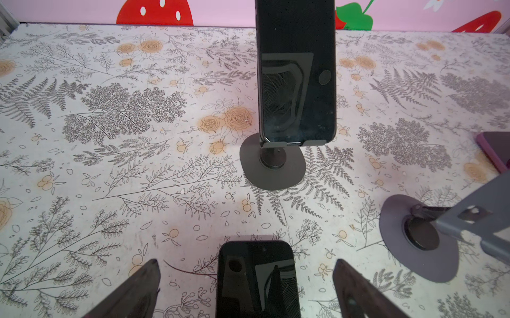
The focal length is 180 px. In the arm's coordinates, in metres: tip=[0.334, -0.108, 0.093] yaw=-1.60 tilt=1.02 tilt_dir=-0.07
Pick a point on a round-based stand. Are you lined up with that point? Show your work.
Round-based stand: pixel (273, 167)
Going straight down, the gripper lands at: (242, 271)
Error right in the image ≈ 0.036 m
Error up in the image ≈ 0.102 m
Image right, in the arm's axes = (cos(yaw), sin(yaw)) = (cos(-1.60), sin(-1.60)) = (-0.029, -1.000)
Image up, in the arm's axes = (-sin(yaw), cos(yaw)) = (1.000, -0.029)
Move = error right × image right + error up × image up = 0.036 × (-0.029, -1.000) + 0.102 × (1.000, -0.029) = (0.101, -0.039) m
New position = tip + move = (0.334, -0.108) + (0.101, -0.039) = (0.435, -0.147) m
Distance to move = √(0.101² + (-0.039)²) = 0.108 m
Lined up (within 0.02 m)? 0.108 ≥ 0.02, so no
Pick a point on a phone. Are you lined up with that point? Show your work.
Phone: pixel (296, 74)
Going straight down, the gripper lands at: (242, 271)
Error right in the image ≈ 0.040 m
Error up in the image ≈ 0.135 m
Image right, in the arm's axes = (cos(yaw), sin(yaw)) = (cos(-1.60), sin(-1.60)) = (-0.029, -1.000)
Image up, in the arm's axes = (-sin(yaw), cos(yaw)) = (1.000, -0.029)
Move = error right × image right + error up × image up = 0.040 × (-0.029, -1.000) + 0.135 × (1.000, -0.029) = (0.134, -0.044) m
New position = tip + move = (0.334, -0.108) + (0.134, -0.044) = (0.468, -0.152) m
Distance to move = √(0.134² + (-0.044)²) = 0.141 m
Lined up (within 0.02 m)? 0.141 ≥ 0.02, so no
